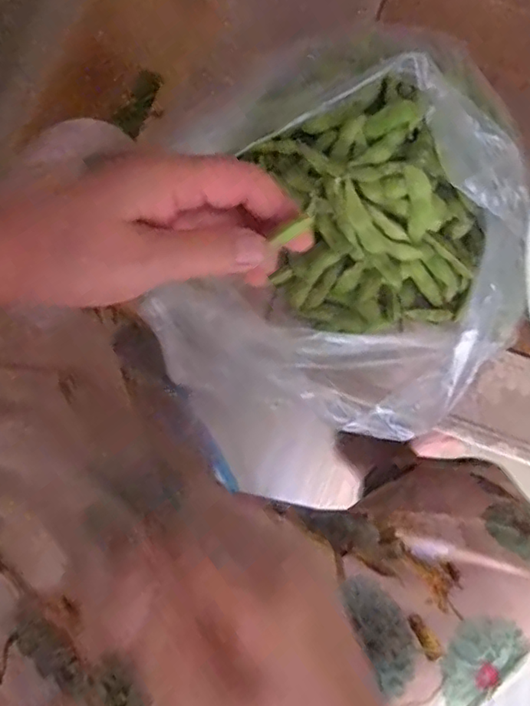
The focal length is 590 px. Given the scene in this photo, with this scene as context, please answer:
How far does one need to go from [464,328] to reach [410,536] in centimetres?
16.8

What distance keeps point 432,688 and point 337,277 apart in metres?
0.268

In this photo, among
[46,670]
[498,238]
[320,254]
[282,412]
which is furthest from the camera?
[282,412]

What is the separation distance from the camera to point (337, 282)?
0.388 metres

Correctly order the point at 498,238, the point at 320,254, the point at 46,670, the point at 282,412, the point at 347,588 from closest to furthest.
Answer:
1. the point at 46,670
2. the point at 498,238
3. the point at 320,254
4. the point at 347,588
5. the point at 282,412

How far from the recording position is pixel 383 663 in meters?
0.410

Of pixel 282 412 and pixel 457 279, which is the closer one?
pixel 457 279

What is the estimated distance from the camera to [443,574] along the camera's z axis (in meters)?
0.426

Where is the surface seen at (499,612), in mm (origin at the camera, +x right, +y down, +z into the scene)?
(154, 165, 410)

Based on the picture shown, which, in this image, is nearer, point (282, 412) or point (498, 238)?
point (498, 238)

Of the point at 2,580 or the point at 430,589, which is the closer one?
the point at 2,580

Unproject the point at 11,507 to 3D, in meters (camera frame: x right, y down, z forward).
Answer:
(-0.139, 0.082, 0.351)

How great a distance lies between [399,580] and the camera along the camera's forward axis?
0.429 metres

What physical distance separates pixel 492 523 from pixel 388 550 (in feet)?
0.256

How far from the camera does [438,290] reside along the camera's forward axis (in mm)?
390

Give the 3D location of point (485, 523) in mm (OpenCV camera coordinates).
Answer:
(159, 119, 442)

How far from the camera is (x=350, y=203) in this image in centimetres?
34.6

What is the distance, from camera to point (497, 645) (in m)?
0.413

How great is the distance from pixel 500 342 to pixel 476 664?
0.210 meters

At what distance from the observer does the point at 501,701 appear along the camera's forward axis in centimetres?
90.1

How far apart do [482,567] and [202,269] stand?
11.77 inches

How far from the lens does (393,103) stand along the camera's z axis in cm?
34.1

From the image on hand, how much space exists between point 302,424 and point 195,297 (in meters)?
0.532
